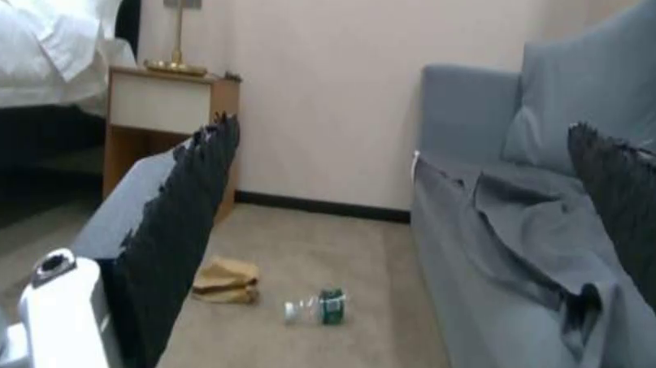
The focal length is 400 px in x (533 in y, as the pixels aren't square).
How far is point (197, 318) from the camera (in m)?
0.966
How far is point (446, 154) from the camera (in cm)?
170.3
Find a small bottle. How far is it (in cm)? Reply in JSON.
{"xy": [323, 309], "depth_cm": 102.2}
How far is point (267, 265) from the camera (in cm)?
129.4
